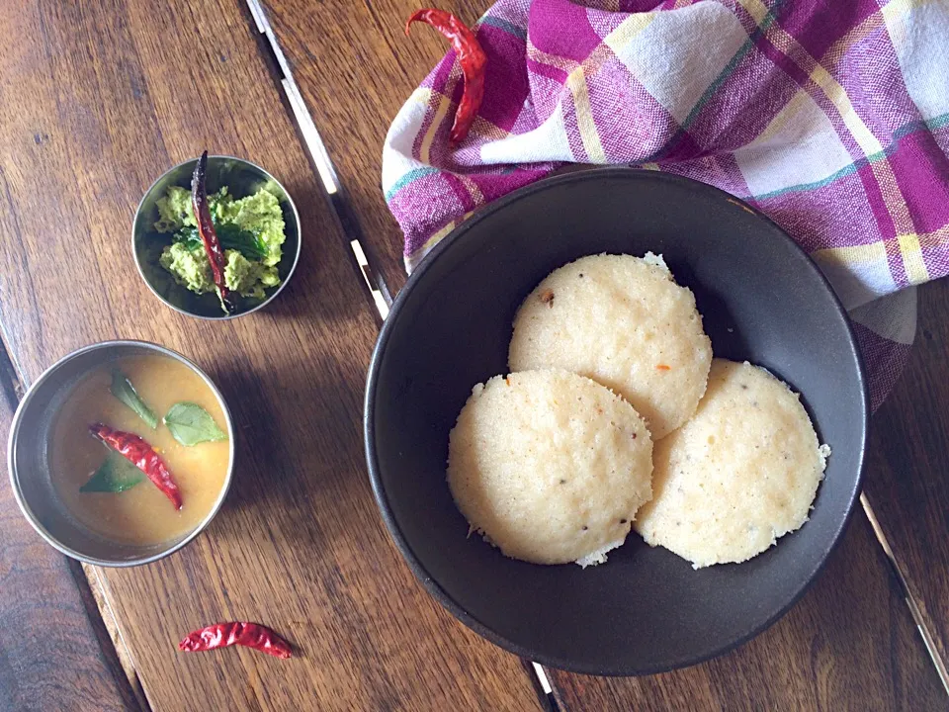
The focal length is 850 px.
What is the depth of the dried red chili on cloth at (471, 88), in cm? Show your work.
Endpoints: (414, 12), (466, 135)
Physical size: about 5.3 cm
Size in the image = sqrt((466 - 414)^2 + (135 - 12)^2) = 134 px
Depth = focal length * physical size / size in the image = 850 * 5.3 / 134 = 33.6 cm
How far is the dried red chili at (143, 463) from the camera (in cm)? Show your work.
Endpoints: (94, 424), (182, 505)
Physical size: about 4.7 cm
Size in the image = sqrt((182 - 94)^2 + (505 - 424)^2) = 120 px
Depth = focal length * physical size / size in the image = 850 * 4.7 / 120 = 33.3 cm
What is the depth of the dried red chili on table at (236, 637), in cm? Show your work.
Endpoints: (179, 641), (293, 649)
Physical size: about 4.7 cm
Size in the image = sqrt((293 - 179)^2 + (649 - 641)^2) = 114 px
Depth = focal length * physical size / size in the image = 850 * 4.7 / 114 = 35.0 cm
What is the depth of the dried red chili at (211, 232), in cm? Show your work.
Endpoints: (202, 153), (227, 314)
Physical size: about 6.3 cm
Size in the image = sqrt((227 - 202)^2 + (314 - 153)^2) = 163 px
Depth = focal length * physical size / size in the image = 850 * 6.3 / 163 = 32.9 cm
